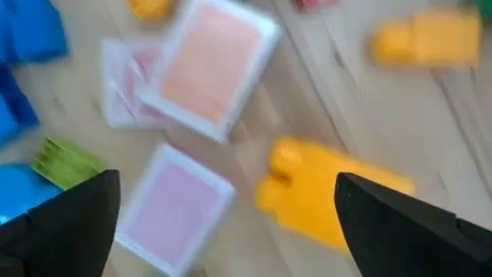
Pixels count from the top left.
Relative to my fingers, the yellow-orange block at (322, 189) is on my right.
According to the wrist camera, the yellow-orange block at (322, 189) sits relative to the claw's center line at 7 cm down.
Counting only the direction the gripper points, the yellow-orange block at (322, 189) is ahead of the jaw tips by 12 cm.
